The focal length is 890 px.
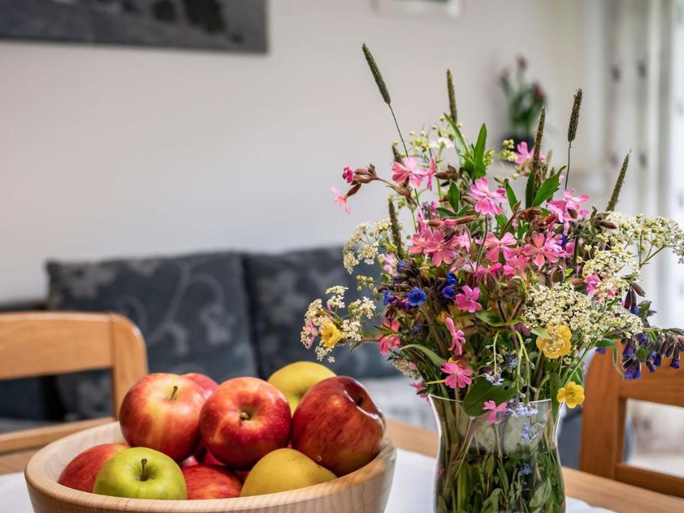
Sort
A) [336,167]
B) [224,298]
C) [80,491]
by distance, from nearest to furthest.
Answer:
[80,491]
[224,298]
[336,167]

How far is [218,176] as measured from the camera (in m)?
3.21

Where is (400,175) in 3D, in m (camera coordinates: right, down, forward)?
(0.05, -0.07, 0.81)

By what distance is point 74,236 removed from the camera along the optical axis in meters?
2.94

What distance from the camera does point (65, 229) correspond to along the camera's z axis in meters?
2.92

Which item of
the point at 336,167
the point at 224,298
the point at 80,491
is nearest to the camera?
the point at 80,491

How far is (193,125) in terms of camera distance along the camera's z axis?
315cm

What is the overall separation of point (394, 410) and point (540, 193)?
195 centimetres

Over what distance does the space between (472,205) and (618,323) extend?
0.54ft

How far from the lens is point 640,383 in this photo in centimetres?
124

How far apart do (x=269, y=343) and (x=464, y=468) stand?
2085mm

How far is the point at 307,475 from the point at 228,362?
1.94 meters

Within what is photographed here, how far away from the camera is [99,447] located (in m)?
0.90

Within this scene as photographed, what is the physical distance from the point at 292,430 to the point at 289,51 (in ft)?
8.53

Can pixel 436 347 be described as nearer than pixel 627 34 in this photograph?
Yes

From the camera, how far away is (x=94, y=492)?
820 mm

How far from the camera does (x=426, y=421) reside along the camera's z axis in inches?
109

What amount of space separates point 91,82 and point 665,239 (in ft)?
8.14

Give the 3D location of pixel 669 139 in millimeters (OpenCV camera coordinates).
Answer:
(1386, -495, 3772)

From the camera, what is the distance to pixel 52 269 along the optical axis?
2.65m

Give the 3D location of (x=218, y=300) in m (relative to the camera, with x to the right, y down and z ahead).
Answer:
(-0.39, 0.14, 2.80)

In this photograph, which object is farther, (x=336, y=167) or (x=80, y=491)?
(x=336, y=167)

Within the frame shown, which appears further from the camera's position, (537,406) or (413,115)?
(413,115)
